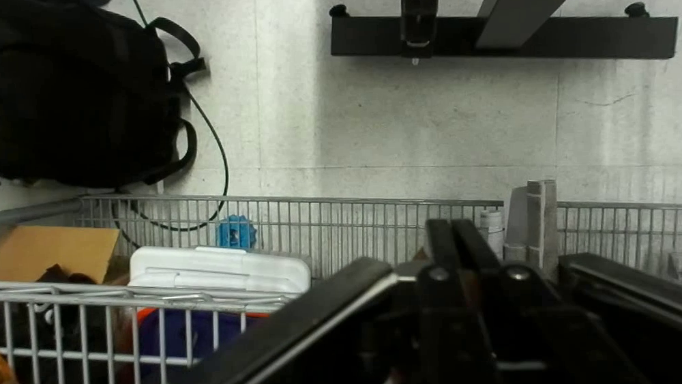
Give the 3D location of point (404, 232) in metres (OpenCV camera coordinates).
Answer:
(0.127, 0.080, 0.983)

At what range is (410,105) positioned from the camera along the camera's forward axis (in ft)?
3.407

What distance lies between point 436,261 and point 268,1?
104.9cm

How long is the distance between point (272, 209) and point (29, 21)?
522mm

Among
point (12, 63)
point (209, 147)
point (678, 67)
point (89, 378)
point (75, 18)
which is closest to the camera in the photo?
point (89, 378)

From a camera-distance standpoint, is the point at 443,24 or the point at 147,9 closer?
the point at 443,24

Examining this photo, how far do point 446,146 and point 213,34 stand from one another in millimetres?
560

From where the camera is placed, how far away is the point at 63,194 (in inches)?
41.27

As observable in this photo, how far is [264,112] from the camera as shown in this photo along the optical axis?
43.32 inches

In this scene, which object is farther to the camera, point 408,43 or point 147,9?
point 147,9

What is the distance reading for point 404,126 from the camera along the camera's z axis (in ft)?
3.424

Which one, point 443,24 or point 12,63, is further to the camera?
point 443,24

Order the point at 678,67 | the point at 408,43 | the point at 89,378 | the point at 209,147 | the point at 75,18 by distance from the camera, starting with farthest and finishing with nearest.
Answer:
1. the point at 209,147
2. the point at 678,67
3. the point at 75,18
4. the point at 89,378
5. the point at 408,43

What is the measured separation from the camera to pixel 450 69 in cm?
101.7

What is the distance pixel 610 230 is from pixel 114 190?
3.371 feet

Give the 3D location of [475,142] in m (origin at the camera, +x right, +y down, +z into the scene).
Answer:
(0.278, -0.101, 1.019)

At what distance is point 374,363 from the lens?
12.2 cm

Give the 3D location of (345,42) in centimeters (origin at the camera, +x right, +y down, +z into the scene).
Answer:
(0.9, -28.1, 94.7)

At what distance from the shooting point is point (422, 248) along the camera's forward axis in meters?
0.971

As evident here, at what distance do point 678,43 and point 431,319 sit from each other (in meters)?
1.091

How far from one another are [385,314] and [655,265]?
3.081ft

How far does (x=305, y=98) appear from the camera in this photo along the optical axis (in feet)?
3.546

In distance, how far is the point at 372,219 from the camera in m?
1.009
